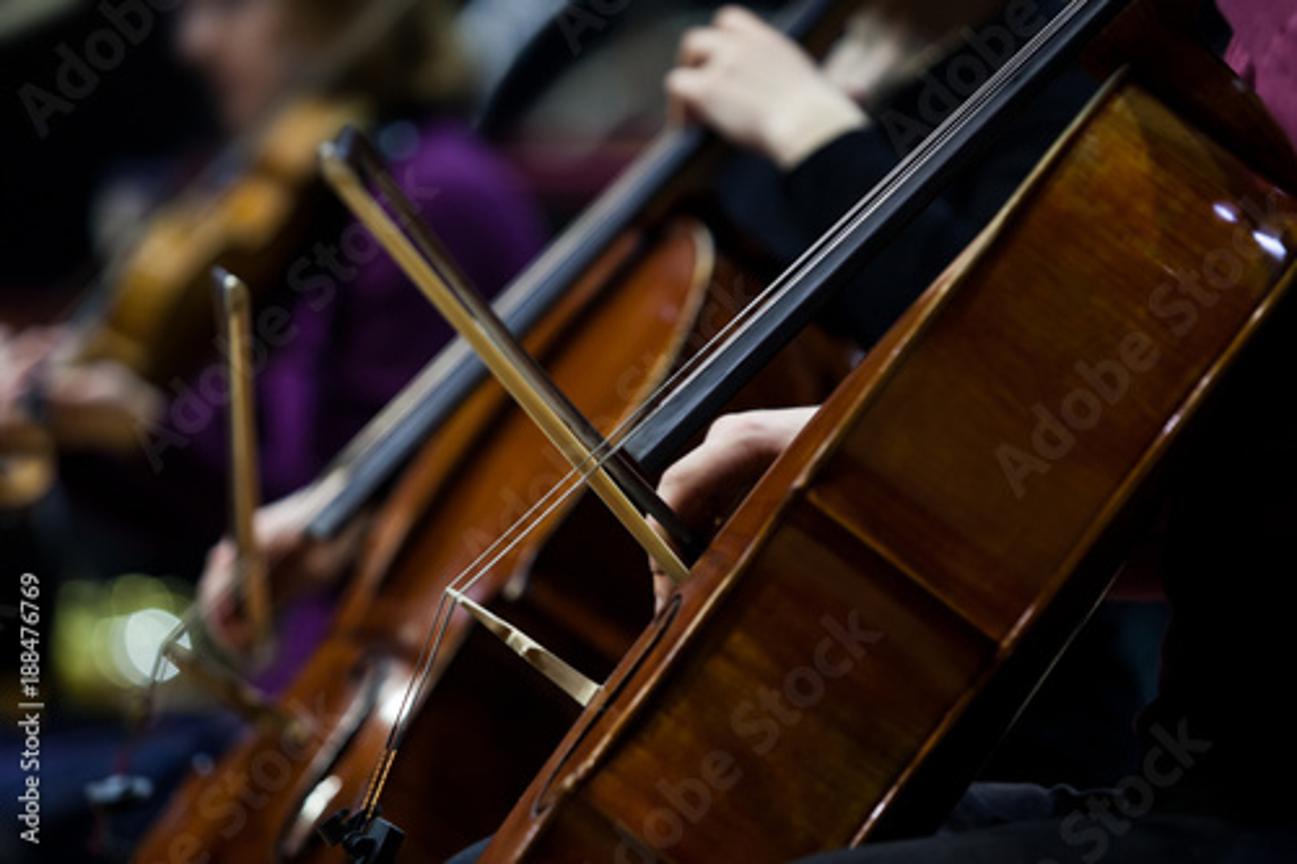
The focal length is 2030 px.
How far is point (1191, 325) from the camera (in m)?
1.176
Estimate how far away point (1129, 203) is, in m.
1.191
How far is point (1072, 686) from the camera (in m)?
1.448
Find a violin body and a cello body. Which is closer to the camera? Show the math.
Violin body: at (208, 240), depth ≈ 202.9 cm
Cello body: at (520, 590), depth ≈ 145.4 cm
Comparison: 145.4 < 202.9
Answer: cello body
